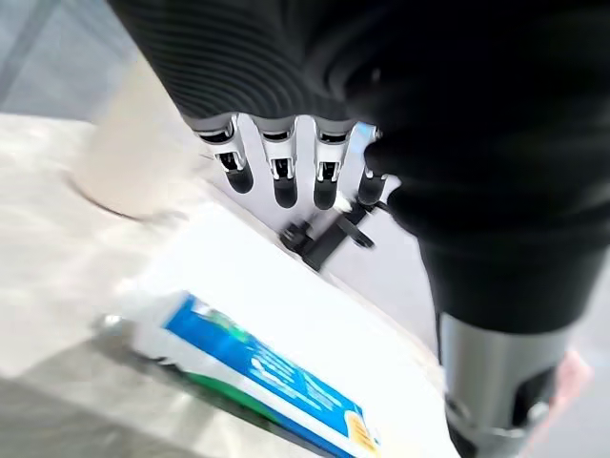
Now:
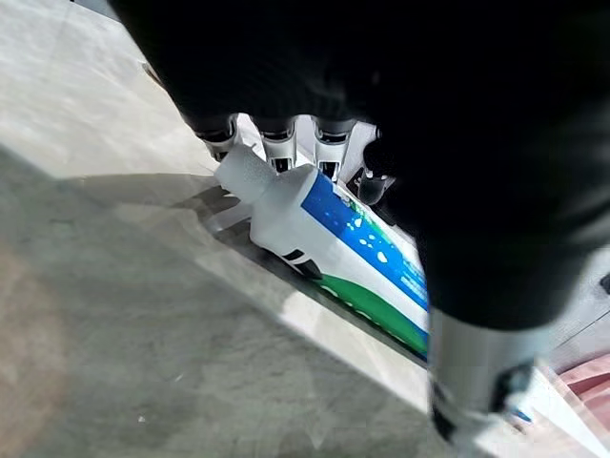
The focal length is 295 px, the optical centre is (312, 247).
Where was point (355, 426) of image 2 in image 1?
out of view
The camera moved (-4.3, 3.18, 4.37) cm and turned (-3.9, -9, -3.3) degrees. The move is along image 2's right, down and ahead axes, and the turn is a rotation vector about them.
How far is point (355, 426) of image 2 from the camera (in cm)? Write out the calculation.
Match in image 1: out of view, so can't triangulate
Depth by eye ≈ 14.1 cm
